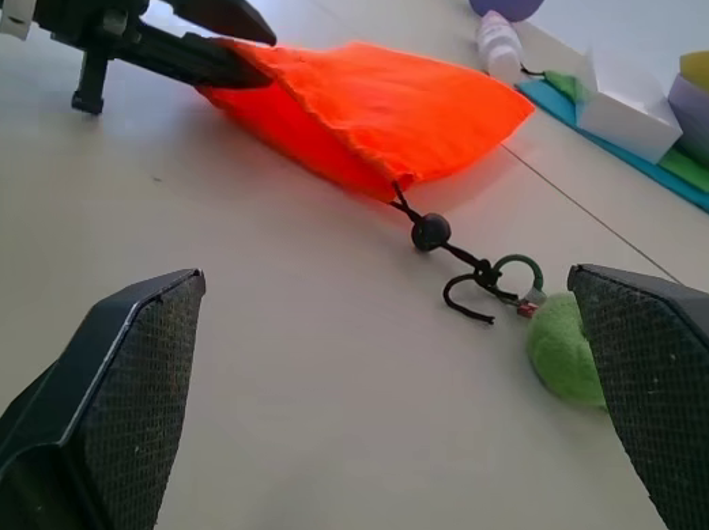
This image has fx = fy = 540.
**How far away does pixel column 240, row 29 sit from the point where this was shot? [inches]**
11.0 inches.

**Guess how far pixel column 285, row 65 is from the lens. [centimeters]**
26.7 centimeters.

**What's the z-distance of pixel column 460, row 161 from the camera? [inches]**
11.6 inches.

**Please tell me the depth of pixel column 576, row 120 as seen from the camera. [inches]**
18.6 inches.

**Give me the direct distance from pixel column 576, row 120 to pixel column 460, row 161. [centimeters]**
23.5 centimeters.

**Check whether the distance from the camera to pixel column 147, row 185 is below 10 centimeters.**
Nope.

